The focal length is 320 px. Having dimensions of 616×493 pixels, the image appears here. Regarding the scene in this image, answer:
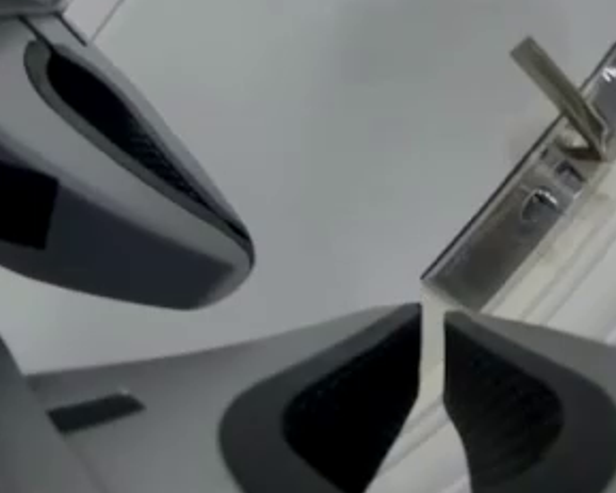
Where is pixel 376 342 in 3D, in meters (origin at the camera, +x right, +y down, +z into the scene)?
(0.017, 0.027, 0.091)

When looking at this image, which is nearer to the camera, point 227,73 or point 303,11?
point 303,11

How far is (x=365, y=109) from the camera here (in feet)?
0.883

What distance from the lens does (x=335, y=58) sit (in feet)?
0.856

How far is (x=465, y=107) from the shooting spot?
0.247 meters

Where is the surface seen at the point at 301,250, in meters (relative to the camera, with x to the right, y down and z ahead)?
(-0.006, 0.004, 0.322)

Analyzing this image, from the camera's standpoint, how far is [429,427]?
321 mm

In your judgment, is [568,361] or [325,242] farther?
[325,242]

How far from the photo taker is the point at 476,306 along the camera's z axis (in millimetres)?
295

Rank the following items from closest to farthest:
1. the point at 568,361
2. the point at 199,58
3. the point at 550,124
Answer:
the point at 568,361 → the point at 550,124 → the point at 199,58

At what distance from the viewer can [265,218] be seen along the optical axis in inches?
12.60

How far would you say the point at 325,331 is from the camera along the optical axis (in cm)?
10.2

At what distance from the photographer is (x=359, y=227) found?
304mm

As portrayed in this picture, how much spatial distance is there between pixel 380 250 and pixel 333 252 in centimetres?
4.4

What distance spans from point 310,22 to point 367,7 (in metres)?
0.056

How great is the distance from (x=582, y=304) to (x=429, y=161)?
0.208m

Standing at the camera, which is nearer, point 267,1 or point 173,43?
point 267,1

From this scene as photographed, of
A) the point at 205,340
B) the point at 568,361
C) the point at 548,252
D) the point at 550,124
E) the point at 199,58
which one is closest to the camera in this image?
the point at 568,361

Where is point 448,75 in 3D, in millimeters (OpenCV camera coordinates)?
(119, -151, 241)

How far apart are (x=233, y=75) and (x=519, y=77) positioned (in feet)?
0.905

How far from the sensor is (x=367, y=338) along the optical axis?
0.309ft

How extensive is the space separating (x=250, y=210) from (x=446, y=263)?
7.51 inches

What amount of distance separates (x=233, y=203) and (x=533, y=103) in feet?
1.009
